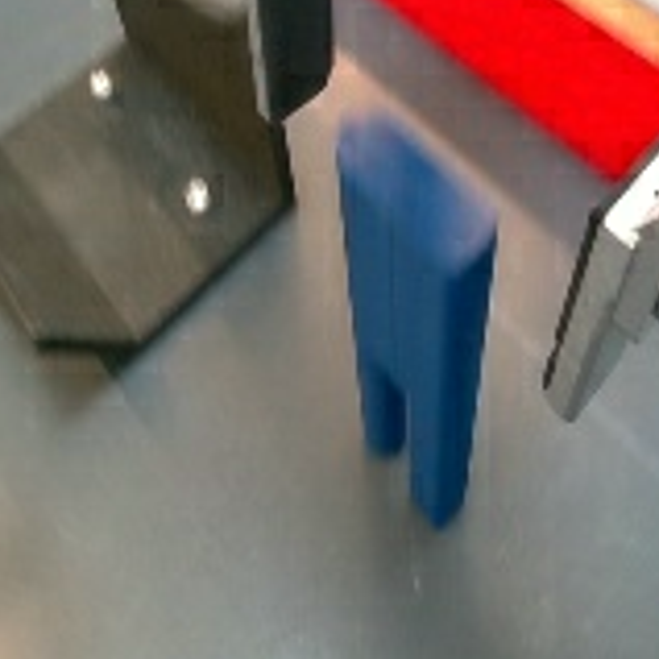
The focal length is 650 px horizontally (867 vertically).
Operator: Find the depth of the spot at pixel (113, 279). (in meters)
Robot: 0.256
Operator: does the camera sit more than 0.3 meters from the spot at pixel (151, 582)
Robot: no
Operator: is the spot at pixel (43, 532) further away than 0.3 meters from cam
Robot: no
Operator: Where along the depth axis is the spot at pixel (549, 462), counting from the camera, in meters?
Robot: 0.210
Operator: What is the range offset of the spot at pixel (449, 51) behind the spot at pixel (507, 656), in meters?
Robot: 0.115
